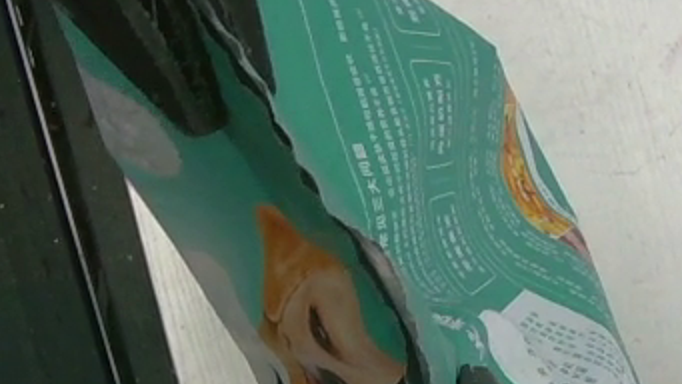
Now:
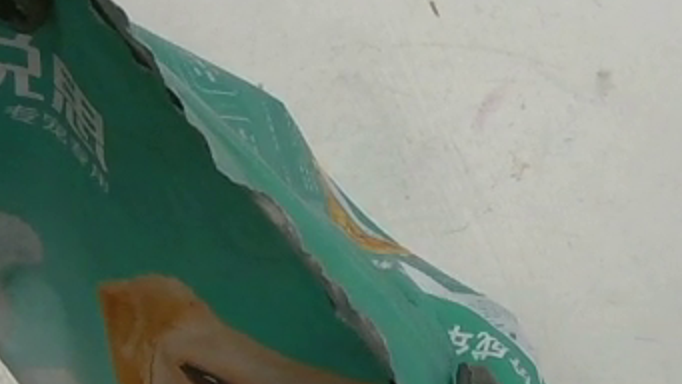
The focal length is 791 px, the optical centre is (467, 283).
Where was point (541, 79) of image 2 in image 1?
out of view
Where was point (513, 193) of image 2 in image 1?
out of view
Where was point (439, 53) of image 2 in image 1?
out of view
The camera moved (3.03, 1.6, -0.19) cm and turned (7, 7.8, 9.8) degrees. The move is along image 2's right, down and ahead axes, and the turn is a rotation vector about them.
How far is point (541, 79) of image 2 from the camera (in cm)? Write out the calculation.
Match in image 1: out of view, so can't triangulate
Estimated depth ≈ 54.5 cm
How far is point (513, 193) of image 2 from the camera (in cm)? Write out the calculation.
Match in image 1: out of view, so can't triangulate
Estimated depth ≈ 52.1 cm
